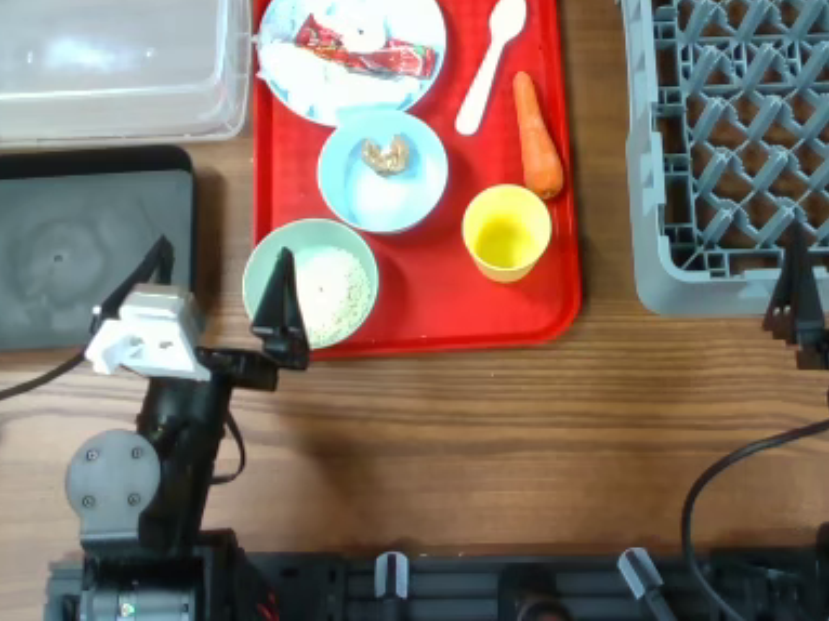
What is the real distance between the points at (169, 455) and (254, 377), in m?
0.09
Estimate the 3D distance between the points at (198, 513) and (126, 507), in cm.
9.3
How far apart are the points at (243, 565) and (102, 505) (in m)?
0.17
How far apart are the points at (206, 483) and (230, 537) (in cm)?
6.7
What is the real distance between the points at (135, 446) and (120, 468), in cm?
1.5
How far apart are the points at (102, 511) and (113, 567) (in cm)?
9.3
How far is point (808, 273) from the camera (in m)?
0.66
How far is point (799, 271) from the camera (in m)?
0.66
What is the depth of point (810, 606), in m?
0.73
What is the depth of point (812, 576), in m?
0.71
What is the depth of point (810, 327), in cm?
64.1
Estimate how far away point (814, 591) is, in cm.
70.6
